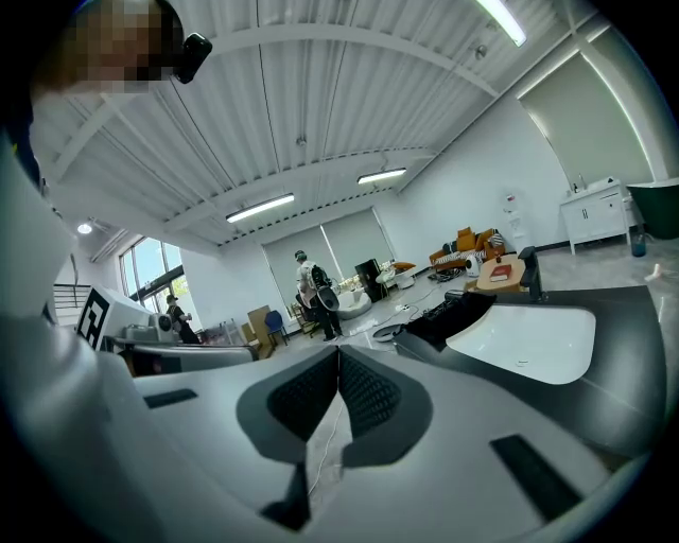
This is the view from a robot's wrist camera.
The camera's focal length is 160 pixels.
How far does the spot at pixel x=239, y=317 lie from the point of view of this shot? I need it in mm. Approximately 3695 mm.
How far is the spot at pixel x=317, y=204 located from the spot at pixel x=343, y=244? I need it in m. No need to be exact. Just about 1.34 m.
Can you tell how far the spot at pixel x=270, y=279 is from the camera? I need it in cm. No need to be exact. About 403 cm from the camera.
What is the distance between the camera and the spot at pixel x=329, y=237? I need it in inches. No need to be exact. Roughly 180 in from the viewpoint.
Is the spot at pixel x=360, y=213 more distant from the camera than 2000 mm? yes
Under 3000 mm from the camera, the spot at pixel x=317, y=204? no
